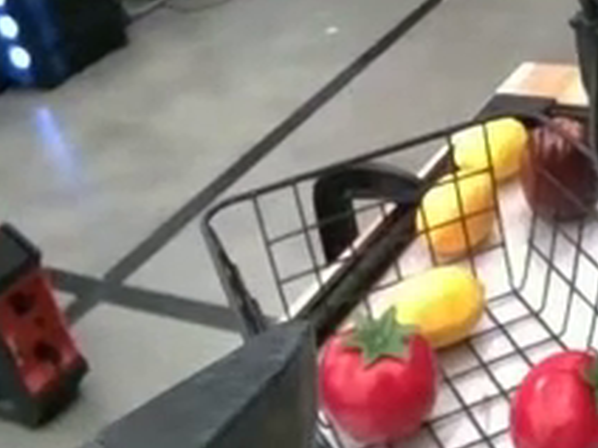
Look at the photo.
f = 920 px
(1) Which has more distance from the camera: the spot at pixel 198,105 or the spot at pixel 269,409? Reply in plain English.
Solution: As for the spot at pixel 269,409 and the spot at pixel 198,105, the farther away is the spot at pixel 198,105.
(2) How far from the camera would you say the spot at pixel 390,193 is, in meters? Reply in plain English.
Solution: In this image, the depth of the spot at pixel 390,193 is roughly 0.72 metres.
(3) Report the point-to-point distance between the spot at pixel 187,322 and the spot at pixel 198,105. (Unit: meters) Reply in plain English.
Solution: In the real scene, the spot at pixel 187,322 and the spot at pixel 198,105 are separated by 1.26 metres, point to point.
(4) the camera and the spot at pixel 117,401 less than 0.8 metres apart?
Solution: no
(5) the depth at the spot at pixel 150,9, in meters? Reply in plain English.
Solution: The distance between the lens and the spot at pixel 150,9 is 4.26 metres.
(6) Tell me how far into the scene the spot at pixel 314,66 sits, measured from the camera. (Unit: meters) Reply in plain English.
Solution: The spot at pixel 314,66 lies at roughly 3.35 metres from the camera.
(7) How far does the spot at pixel 187,322 lie from the point of view of this shot, in meters? Reply in plain English.
Solution: Seen from the camera, the spot at pixel 187,322 lies at a depth of 2.18 metres.
